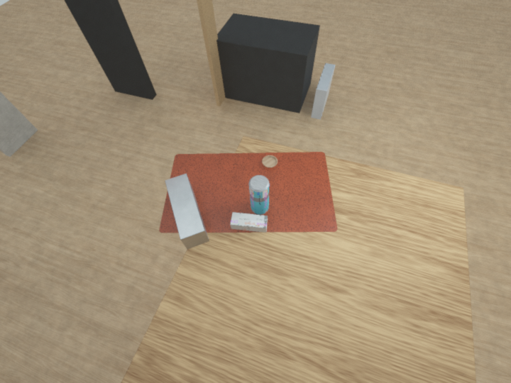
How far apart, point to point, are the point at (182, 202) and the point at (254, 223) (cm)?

20.8

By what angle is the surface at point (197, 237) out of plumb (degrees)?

0

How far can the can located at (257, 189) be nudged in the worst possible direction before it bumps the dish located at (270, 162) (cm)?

12.1

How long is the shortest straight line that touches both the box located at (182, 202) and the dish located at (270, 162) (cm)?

24.0

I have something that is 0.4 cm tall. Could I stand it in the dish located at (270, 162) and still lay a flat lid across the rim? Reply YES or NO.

YES.

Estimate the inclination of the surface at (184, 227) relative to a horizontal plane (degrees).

0

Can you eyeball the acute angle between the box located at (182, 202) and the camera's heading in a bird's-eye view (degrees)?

19

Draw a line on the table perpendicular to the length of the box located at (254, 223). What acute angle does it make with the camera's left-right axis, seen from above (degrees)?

80

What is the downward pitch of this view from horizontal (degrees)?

58

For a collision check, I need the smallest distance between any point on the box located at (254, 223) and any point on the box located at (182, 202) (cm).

6.9

